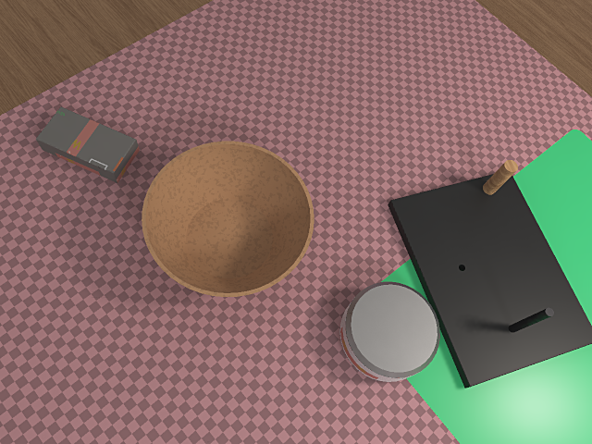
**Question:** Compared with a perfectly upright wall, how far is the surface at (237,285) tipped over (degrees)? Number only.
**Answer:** 32

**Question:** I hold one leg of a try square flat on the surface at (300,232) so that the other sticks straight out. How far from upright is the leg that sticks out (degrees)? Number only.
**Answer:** 64

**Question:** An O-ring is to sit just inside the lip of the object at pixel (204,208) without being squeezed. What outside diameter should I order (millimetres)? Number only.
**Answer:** 142

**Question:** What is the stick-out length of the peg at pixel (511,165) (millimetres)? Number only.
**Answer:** 49

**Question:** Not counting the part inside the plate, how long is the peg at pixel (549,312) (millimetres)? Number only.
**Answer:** 64

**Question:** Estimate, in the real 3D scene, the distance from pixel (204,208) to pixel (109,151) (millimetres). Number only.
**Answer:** 107

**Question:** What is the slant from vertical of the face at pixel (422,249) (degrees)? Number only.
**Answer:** 90

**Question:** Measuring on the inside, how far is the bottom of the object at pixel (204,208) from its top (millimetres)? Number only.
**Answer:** 54

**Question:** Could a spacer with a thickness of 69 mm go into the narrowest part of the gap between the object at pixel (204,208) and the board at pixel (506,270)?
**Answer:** yes

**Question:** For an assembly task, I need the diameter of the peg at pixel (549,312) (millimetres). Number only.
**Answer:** 7

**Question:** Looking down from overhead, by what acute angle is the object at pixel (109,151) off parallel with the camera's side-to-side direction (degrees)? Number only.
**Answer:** 23

